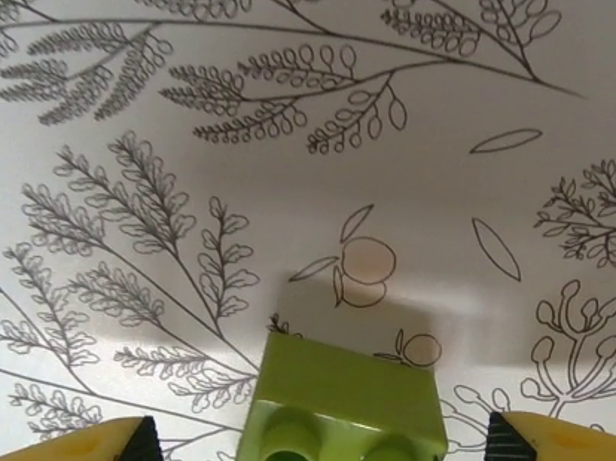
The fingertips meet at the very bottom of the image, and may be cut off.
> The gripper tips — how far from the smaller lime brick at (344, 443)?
0.004 metres
